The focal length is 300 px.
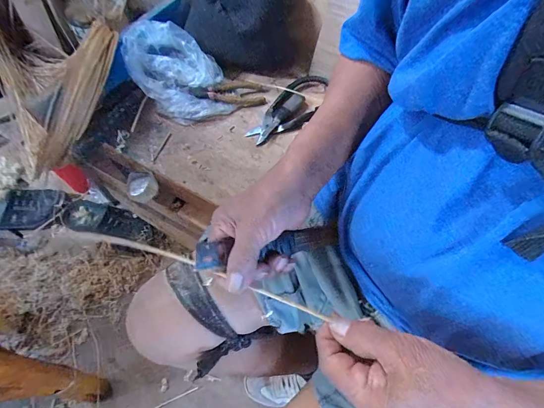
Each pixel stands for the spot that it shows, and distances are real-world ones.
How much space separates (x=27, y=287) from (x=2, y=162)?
446 mm

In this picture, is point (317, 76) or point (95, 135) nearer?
point (95, 135)

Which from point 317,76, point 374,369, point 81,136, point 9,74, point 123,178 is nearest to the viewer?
point 374,369

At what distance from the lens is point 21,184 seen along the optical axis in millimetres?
869

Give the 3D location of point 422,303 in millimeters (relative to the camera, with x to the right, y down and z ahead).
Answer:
(123, 82, 248)

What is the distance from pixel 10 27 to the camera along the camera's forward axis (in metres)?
1.056

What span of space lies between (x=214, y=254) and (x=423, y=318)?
184 millimetres

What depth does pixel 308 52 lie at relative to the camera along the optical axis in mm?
651

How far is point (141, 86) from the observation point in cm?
57.2

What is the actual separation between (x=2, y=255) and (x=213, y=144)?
2.122 ft

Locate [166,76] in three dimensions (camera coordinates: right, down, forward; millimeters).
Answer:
(-204, -246, 586)

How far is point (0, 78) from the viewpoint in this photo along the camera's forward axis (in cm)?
97.4

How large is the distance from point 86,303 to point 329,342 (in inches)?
26.09

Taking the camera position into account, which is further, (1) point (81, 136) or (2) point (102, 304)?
(2) point (102, 304)

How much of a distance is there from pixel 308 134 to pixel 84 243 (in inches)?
27.43

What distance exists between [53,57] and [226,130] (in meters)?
0.916

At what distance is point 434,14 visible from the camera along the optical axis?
0.706 ft

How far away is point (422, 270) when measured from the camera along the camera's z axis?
238mm

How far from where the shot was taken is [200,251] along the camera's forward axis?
0.259 m

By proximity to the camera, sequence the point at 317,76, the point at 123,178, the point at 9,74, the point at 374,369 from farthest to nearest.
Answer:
the point at 9,74
the point at 317,76
the point at 123,178
the point at 374,369

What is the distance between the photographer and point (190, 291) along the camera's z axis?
34.7cm

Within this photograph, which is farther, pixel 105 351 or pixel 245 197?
pixel 105 351

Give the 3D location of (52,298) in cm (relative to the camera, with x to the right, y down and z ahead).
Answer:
(-49.3, 21.4, 68.4)
